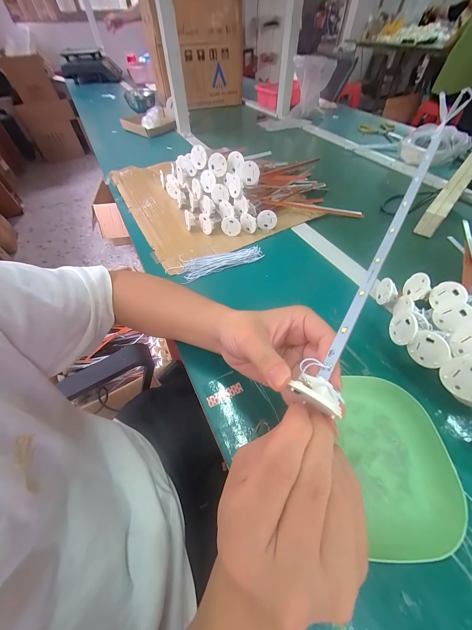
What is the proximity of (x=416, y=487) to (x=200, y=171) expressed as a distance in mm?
584

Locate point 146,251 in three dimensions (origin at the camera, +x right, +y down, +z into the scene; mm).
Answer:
(-212, -150, 537)

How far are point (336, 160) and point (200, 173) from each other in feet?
2.011

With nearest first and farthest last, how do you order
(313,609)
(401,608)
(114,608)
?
(313,609), (401,608), (114,608)

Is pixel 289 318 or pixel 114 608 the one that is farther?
pixel 114 608

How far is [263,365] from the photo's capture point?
6.14 inches

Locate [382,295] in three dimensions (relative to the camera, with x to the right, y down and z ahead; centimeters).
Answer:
(21.8, -2.8, 33.8)

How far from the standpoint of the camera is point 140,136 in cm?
88.0

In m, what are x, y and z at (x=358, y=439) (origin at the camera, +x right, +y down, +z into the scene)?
(0.130, 0.132, 0.240)

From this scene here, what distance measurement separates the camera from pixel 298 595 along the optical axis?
9.7 centimetres

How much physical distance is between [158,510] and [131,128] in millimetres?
1187

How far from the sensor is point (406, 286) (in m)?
0.327

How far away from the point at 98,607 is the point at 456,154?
117.3cm

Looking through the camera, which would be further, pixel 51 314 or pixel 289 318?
pixel 51 314

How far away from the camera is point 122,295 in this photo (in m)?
0.298

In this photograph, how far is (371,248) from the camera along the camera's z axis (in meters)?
0.552

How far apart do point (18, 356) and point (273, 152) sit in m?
1.136

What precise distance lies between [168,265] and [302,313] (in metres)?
0.299

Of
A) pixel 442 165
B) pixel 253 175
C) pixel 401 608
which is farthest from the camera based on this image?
pixel 442 165

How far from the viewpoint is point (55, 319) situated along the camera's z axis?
0.808ft

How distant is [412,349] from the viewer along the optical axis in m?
0.252

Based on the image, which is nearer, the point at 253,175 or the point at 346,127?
the point at 253,175

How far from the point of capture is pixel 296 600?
97 mm
